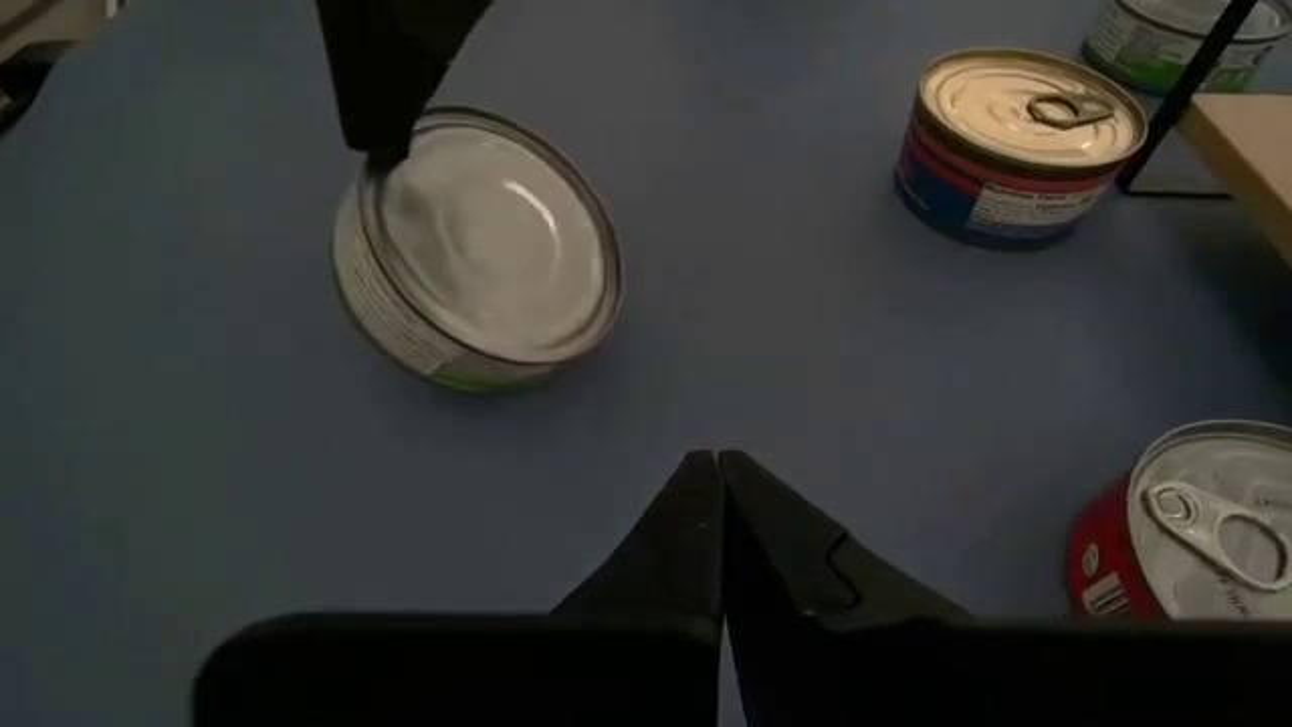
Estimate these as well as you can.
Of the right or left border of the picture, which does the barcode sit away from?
left

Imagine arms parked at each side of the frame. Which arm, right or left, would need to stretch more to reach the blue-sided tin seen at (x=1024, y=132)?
left

